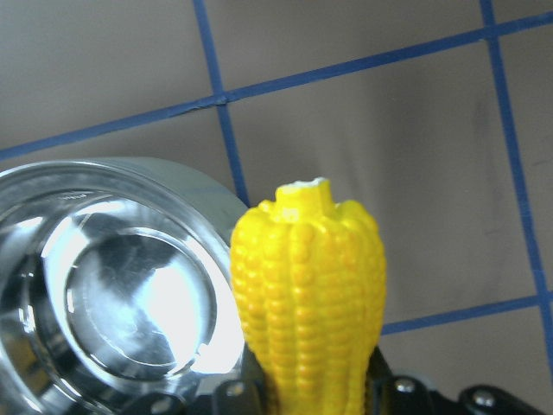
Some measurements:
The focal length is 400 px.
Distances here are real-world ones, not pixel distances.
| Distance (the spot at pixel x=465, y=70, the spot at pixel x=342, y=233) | 29.3 centimeters. |
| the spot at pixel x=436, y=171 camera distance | 34.9 centimeters. |
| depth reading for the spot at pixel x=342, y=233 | 11.2 centimeters. |
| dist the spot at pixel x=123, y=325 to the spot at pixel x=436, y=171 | 29.1 centimeters. |
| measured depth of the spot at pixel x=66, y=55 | 35.8 centimeters. |
